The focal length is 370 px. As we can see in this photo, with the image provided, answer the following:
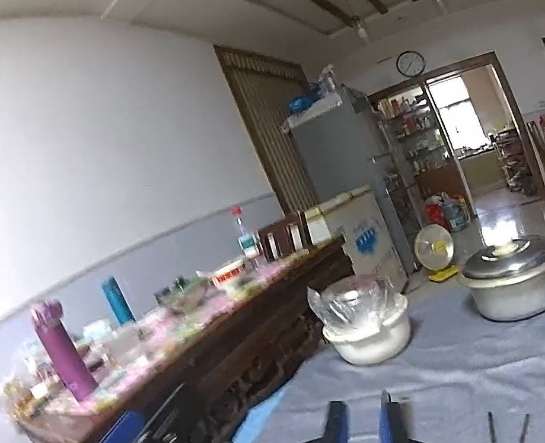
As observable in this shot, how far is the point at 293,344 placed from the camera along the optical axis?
851 mm

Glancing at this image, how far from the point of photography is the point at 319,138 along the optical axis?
3.298m

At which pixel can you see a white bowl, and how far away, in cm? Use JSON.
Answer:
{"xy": [372, 339], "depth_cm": 62.1}

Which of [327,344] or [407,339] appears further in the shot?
[327,344]

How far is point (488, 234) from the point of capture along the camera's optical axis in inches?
127.42

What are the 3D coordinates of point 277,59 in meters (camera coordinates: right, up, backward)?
(-0.041, 1.848, -3.874)

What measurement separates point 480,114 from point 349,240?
345.7 cm

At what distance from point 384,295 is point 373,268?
70.18 inches

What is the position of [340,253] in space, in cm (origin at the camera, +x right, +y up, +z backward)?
(22.3, -10.3, -117.7)

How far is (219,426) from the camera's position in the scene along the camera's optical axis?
604 millimetres

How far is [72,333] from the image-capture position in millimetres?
1350

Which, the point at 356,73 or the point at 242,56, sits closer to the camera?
the point at 242,56

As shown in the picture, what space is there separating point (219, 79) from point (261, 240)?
5.451 feet

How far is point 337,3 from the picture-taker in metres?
3.286

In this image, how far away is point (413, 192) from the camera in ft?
12.654

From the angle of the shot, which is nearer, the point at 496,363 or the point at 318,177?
the point at 496,363

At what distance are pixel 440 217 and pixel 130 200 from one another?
11.487ft

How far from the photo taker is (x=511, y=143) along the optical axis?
161.13 inches
